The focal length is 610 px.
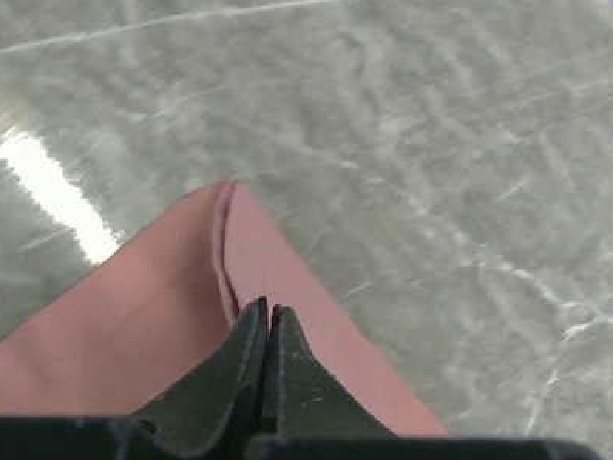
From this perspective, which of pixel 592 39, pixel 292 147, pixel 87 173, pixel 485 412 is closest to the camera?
pixel 87 173

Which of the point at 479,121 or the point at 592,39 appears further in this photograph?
the point at 592,39

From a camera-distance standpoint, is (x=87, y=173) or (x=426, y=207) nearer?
(x=87, y=173)

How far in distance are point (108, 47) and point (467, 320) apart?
22.4 centimetres

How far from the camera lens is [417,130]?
318 mm

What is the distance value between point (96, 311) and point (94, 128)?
0.076 metres

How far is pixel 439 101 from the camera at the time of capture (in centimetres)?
32.4

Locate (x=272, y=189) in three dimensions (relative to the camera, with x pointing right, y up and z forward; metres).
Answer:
(-0.016, 0.019, 0.284)

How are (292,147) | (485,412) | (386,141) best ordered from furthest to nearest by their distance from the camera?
(485,412)
(386,141)
(292,147)

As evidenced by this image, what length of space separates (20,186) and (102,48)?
67mm

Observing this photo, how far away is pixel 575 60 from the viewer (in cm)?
36.5

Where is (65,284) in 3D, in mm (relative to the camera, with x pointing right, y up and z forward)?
(-99, -23, 246)

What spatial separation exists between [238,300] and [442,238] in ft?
0.389

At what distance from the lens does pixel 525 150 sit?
1.138 ft

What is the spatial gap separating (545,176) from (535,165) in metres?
0.010

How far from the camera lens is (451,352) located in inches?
12.71

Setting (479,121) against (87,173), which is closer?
(87,173)

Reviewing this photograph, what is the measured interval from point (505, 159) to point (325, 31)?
125 mm

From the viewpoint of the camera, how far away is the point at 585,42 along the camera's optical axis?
369mm

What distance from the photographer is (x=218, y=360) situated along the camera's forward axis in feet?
0.341

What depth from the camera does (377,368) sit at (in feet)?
0.996

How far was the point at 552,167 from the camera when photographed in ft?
1.164

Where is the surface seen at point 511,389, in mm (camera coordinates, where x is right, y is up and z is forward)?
(116, -90, 339)
